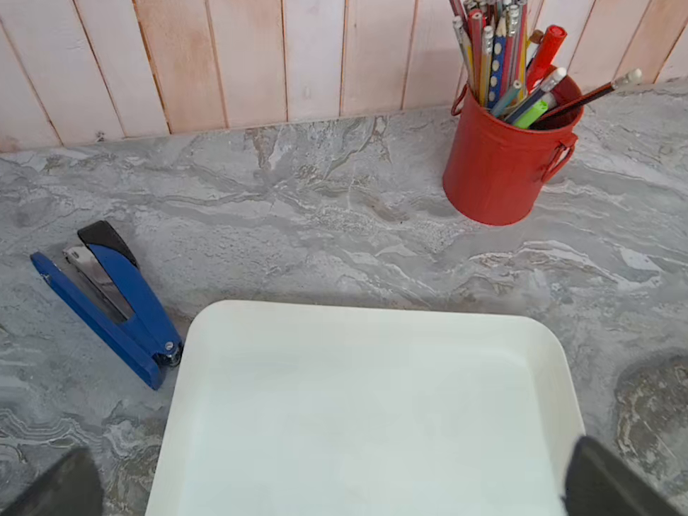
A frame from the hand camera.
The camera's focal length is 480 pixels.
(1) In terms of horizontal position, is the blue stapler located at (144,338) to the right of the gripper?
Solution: Nope.
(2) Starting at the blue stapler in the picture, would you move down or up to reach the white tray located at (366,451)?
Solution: down
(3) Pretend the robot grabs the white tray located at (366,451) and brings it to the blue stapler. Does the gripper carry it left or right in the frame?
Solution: left
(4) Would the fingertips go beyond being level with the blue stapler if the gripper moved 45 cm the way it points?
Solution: Yep.
